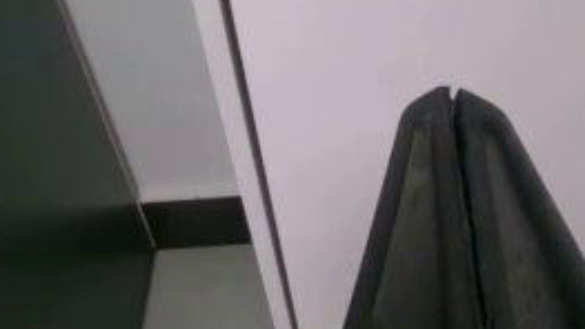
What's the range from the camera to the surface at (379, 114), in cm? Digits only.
33.5
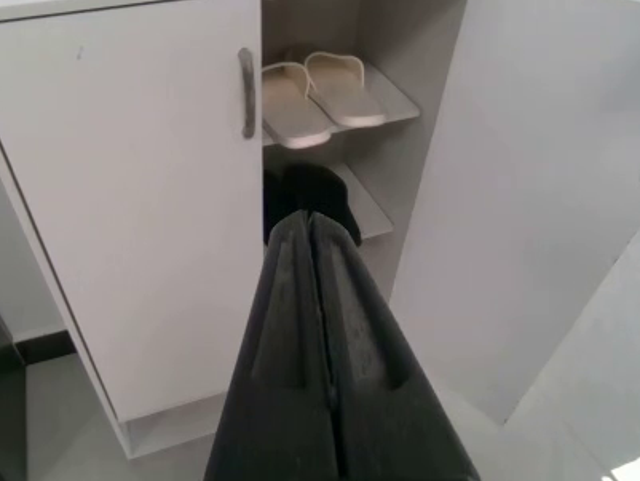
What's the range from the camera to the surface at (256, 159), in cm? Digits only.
60.8
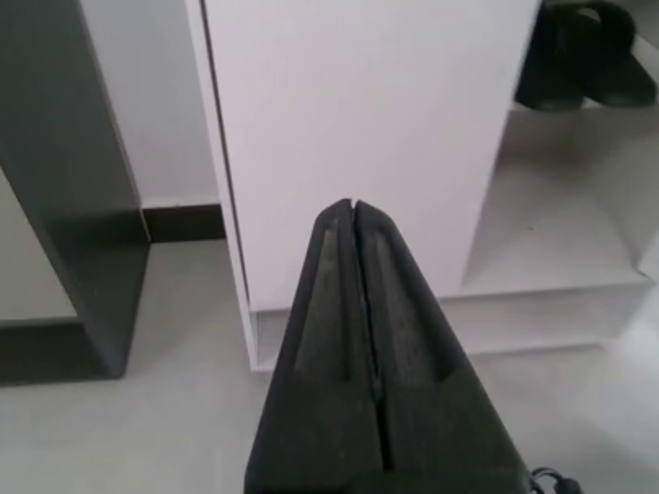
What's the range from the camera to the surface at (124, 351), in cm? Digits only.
77.0
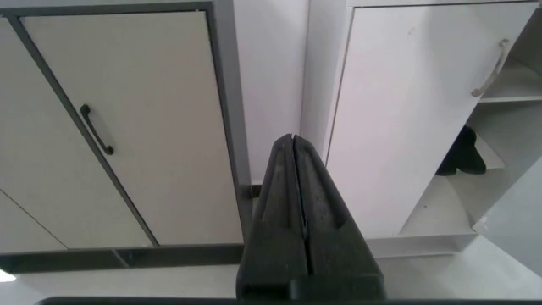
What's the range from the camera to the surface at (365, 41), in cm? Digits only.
42.1
